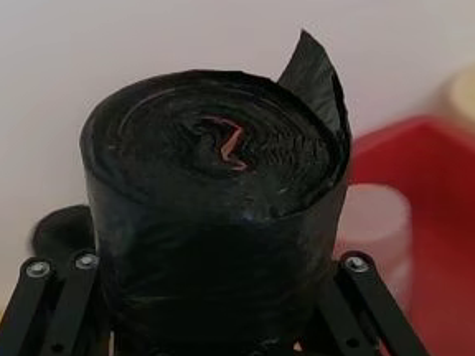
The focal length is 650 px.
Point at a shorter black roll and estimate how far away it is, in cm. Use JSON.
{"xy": [216, 168], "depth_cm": 11.9}
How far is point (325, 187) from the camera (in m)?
0.114
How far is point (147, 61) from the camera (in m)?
0.366
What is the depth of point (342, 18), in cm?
42.9
